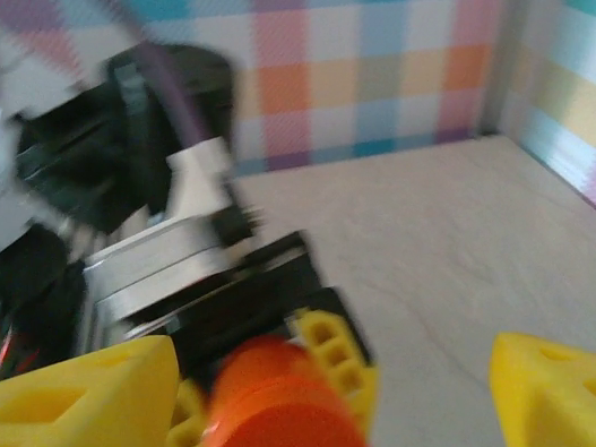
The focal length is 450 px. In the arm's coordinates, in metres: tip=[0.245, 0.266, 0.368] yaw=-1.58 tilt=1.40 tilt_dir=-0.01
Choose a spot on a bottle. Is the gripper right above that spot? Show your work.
Bottle: at (284, 405)
Spot straight below the gripper: (327, 441)
Offset right in the picture ≈ -0.012 m
Offset up in the picture ≈ 0.007 m
Picture right, in the arm's axes = (cos(yaw), sin(yaw)) = (cos(-1.58), sin(-1.58)) = (-0.009, -1.000)
Picture up, in the arm's axes = (-sin(yaw), cos(yaw)) = (1.000, -0.009)
Move = offset right × picture right + offset up × picture up = -0.012 × (-0.009, -1.000) + 0.007 × (1.000, -0.009) = (0.007, 0.012) m
Target = tip + move = (0.245, 0.266) + (0.007, 0.012) = (0.252, 0.278) m
Length of the move = √(0.007² + 0.012²) = 0.014 m
Lined up (within 0.02 m)? 0.014 < 0.02, so yes
